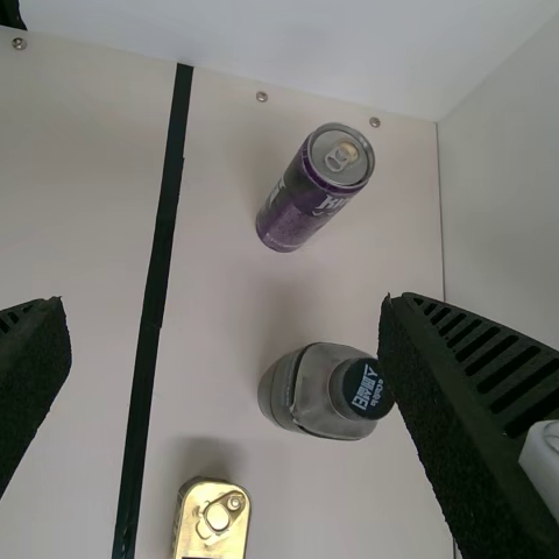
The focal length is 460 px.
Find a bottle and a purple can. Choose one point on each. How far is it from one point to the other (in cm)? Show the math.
Bottle: at (324, 390), depth ≈ 30.5 cm
Purple can: at (332, 165), depth ≈ 33.7 cm
Difference across the image ≈ 15.8 cm
Depth difference = 33.7 - 30.5 = 3.2 cm
Straight-line distance = √(difference across the image² + depth difference²) = √(15.8² + 3.2²) = 16.1 cm
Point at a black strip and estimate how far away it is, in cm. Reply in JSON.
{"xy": [156, 285], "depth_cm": 43.3}
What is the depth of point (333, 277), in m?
0.481
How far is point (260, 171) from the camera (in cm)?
49.2
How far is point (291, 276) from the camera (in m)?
0.470
